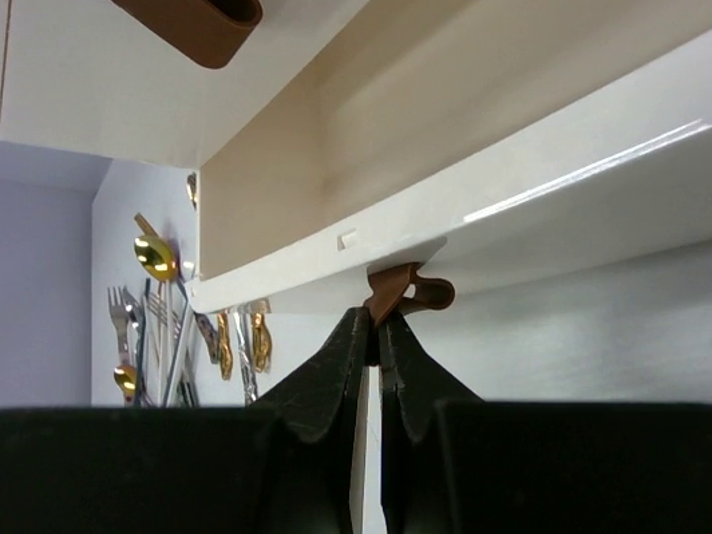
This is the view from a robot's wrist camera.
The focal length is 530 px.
Which is closer: the point at (8,192), the point at (142,117)? point at (142,117)
Which is closer: the point at (628,113), the point at (265,335)? point at (628,113)
Which is closer: the point at (545,321), the point at (162,129)? point at (545,321)
What's the camera's distance to the point at (24,248), in cm? Leave out the unit. 89.3
